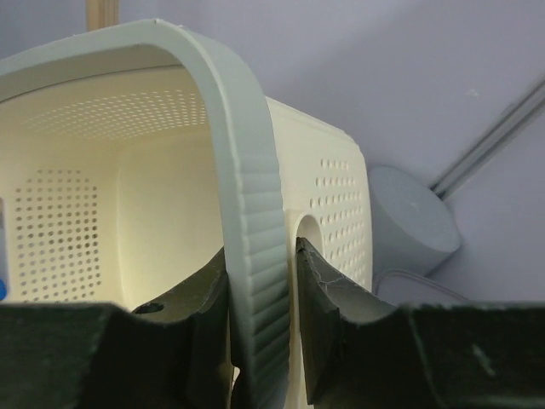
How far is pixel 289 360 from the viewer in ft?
0.404

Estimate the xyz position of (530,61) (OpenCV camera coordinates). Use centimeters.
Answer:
(39.2, -21.8, 49.9)

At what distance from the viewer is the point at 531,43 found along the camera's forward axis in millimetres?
484

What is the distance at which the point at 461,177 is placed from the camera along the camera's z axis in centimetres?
61.3

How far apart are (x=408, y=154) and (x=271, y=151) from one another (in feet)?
1.901

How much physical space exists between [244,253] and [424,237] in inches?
19.14

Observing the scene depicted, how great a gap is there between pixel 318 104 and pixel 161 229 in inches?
15.67

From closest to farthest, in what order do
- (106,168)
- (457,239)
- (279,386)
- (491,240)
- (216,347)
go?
(216,347)
(279,386)
(106,168)
(491,240)
(457,239)

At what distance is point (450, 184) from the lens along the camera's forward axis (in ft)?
2.077

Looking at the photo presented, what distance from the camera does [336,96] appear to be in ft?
1.893

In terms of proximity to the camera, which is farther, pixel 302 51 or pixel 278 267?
pixel 302 51

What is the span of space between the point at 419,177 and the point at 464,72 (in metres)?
0.208

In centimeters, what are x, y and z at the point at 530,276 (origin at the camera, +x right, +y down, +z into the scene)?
(34.1, 9.3, 43.4)

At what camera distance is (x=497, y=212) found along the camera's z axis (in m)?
0.519

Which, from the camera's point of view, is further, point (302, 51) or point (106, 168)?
point (302, 51)

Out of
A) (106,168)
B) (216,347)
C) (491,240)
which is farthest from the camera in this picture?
(491,240)

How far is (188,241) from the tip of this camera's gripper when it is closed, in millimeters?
158

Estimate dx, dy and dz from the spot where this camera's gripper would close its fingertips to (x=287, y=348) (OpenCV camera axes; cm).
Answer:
(0.7, 3.5, -3.0)

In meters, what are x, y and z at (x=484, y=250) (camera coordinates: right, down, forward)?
(0.332, 0.071, 0.517)

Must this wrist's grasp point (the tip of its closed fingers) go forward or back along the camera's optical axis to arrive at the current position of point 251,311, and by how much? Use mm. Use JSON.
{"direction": "back", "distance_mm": 48}

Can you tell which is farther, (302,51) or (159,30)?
(302,51)

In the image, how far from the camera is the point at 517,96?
0.532 m

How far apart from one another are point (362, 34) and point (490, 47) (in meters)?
0.191

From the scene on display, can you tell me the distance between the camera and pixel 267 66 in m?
0.559

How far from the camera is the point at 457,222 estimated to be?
0.591 metres

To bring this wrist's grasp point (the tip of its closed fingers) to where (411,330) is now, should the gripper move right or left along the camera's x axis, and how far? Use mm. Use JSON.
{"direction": "right", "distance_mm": 16}

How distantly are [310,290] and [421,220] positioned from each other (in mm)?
514
